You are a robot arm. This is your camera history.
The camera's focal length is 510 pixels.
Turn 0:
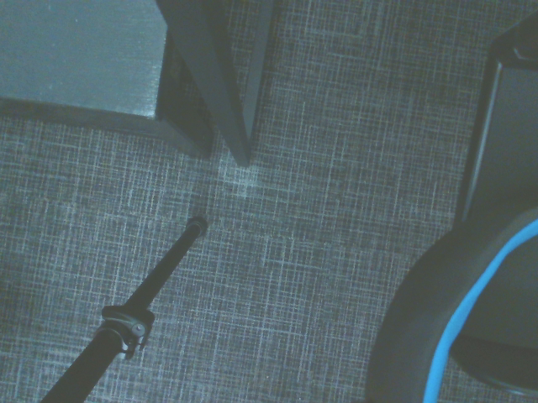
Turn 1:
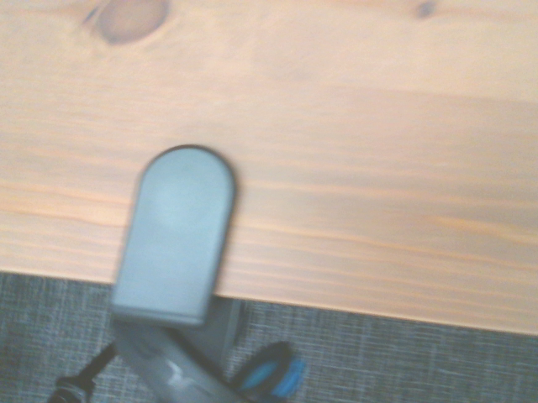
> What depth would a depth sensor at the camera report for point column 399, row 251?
202 millimetres
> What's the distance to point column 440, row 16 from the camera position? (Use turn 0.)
782 millimetres
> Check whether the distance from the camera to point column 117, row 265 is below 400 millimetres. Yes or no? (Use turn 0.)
no
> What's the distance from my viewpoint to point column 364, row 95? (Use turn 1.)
201 millimetres
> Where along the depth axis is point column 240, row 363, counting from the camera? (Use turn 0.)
807 millimetres
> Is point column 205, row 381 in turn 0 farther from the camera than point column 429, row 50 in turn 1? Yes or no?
yes
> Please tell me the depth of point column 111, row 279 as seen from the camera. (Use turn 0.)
802 millimetres
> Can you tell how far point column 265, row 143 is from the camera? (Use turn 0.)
806 millimetres
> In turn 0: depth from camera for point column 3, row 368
803 millimetres
